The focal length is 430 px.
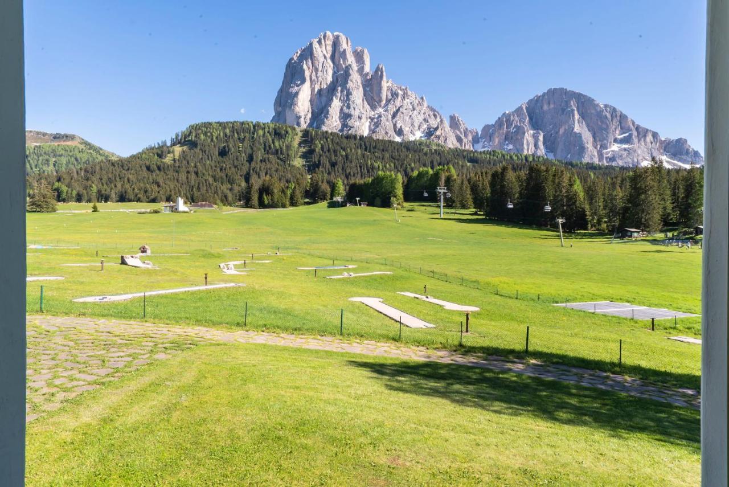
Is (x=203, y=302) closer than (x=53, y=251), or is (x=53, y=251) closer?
(x=203, y=302)

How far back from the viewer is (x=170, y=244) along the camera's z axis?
184ft

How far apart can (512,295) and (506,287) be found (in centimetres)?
349

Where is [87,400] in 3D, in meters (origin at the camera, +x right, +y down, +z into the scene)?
(-4.67, 2.65, 7.26)

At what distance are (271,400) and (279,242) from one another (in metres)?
60.6

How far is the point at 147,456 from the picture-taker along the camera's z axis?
532cm

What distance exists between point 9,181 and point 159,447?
5317 mm

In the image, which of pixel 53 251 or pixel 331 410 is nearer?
pixel 331 410

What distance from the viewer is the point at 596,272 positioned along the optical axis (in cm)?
4456

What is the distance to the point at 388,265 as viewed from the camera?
42406mm

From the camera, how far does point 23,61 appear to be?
139 centimetres

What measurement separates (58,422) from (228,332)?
867cm

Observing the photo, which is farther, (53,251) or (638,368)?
(53,251)

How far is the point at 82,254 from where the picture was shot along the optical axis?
126ft

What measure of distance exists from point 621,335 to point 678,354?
123 inches

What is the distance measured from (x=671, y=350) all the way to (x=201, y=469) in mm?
18471

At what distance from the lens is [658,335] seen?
786 inches

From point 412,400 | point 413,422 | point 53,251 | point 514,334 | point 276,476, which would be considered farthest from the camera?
point 53,251

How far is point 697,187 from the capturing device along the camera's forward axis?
2675 inches

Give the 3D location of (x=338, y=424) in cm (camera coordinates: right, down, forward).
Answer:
(-41, 278, 661)

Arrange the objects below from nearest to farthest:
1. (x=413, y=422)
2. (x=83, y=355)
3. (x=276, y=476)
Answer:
(x=276, y=476) < (x=413, y=422) < (x=83, y=355)

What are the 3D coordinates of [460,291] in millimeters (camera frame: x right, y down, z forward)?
(6623, 3302, 29688)

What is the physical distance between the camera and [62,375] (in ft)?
28.2
